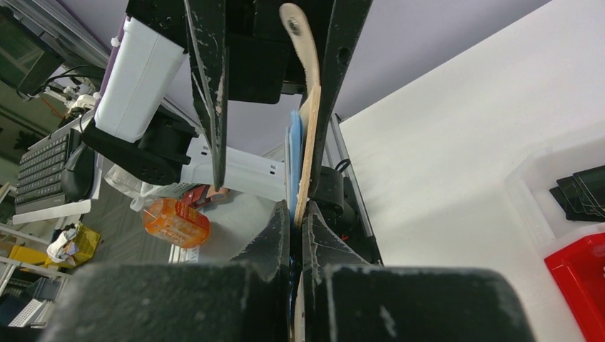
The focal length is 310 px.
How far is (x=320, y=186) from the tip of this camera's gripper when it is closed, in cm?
33.6

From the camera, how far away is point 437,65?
2.378 feet

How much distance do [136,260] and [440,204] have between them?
8.638 ft

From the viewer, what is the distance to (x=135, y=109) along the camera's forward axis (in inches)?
13.60

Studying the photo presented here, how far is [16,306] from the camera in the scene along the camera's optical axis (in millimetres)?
2656

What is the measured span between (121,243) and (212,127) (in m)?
3.19

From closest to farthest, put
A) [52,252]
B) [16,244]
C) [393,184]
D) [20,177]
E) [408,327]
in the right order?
[408,327] → [393,184] → [20,177] → [52,252] → [16,244]

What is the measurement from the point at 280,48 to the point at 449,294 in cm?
17.4

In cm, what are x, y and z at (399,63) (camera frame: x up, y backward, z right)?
(25.2, -70.9, 22.6)

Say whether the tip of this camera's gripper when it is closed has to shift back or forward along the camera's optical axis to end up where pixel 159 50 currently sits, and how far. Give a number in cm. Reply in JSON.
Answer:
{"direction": "forward", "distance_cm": 13.8}

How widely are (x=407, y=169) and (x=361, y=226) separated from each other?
0.466 ft

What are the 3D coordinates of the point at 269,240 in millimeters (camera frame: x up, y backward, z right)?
(-21, -94, -10)

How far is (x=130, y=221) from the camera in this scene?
9.680 ft

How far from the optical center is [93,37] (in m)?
0.58

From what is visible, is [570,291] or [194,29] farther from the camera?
[570,291]

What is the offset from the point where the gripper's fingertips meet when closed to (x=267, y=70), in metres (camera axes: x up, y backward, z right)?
(0.080, -0.042, -0.019)

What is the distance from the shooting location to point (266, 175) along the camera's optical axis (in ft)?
1.52

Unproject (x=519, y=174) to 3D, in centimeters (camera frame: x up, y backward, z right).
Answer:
(-0.4, -42.0, 29.9)

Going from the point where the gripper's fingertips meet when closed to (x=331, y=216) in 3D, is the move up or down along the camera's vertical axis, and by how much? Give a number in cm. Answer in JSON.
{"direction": "down", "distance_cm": 5.8}

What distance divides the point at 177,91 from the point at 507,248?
694 mm

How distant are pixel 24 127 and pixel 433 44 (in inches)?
210.02

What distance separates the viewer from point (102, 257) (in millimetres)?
2908

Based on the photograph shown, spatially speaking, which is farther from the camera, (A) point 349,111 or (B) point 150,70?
(A) point 349,111

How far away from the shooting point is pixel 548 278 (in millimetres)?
386

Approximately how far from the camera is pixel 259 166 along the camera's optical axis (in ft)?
1.53

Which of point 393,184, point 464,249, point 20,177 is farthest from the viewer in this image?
point 20,177

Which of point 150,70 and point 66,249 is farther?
point 66,249
